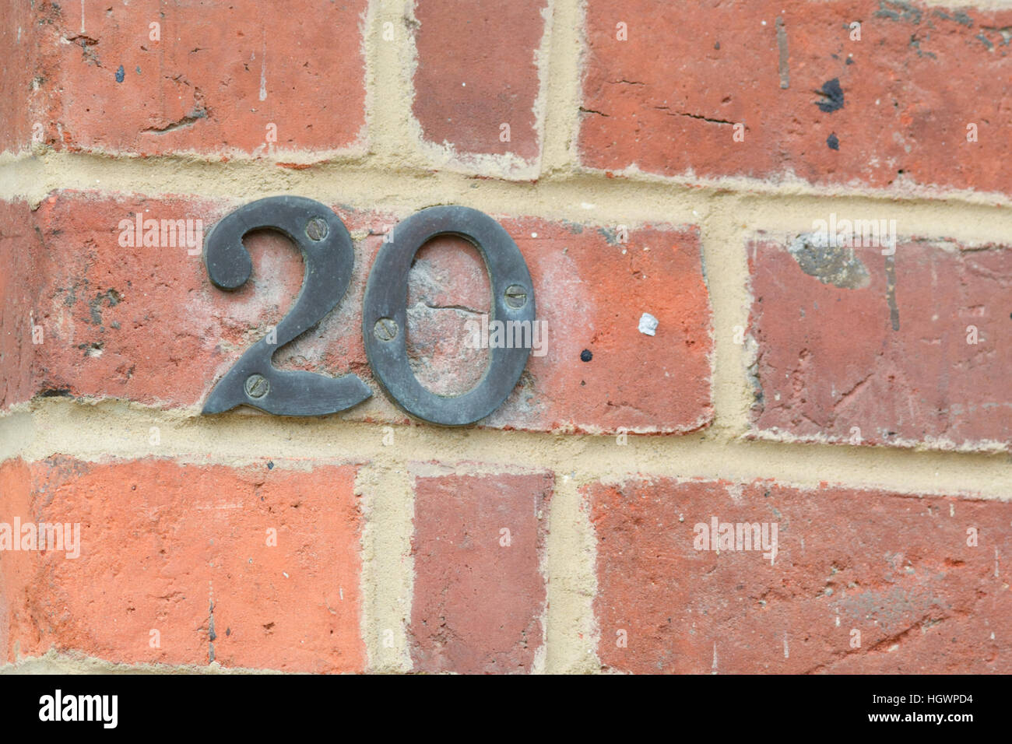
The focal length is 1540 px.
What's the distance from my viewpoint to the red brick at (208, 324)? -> 48.8 centimeters
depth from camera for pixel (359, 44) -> 49.8 centimeters
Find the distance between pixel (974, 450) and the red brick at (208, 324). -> 25.0 centimeters
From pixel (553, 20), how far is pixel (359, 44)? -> 6.4 centimeters
